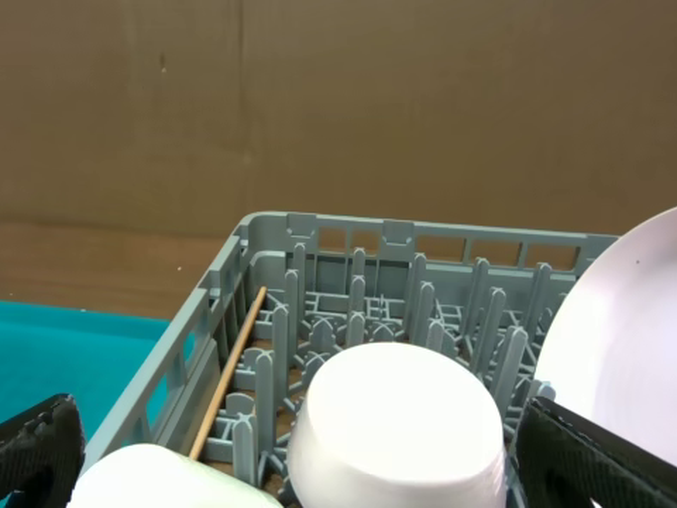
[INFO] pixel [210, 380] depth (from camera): 32 cm
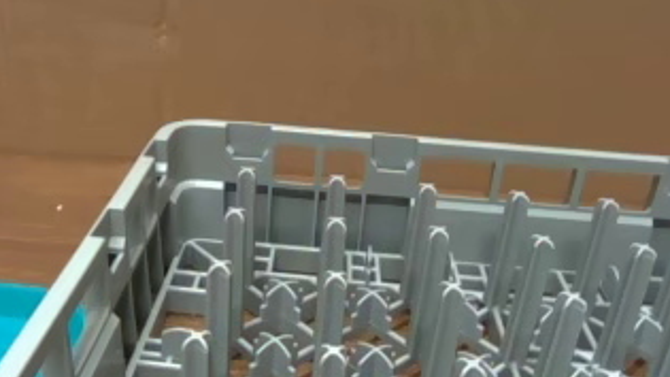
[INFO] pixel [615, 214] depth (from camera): 45 cm
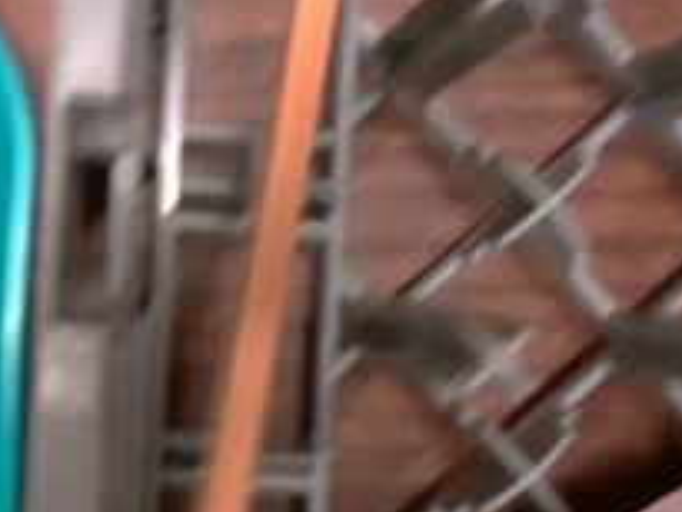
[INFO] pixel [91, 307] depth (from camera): 14 cm
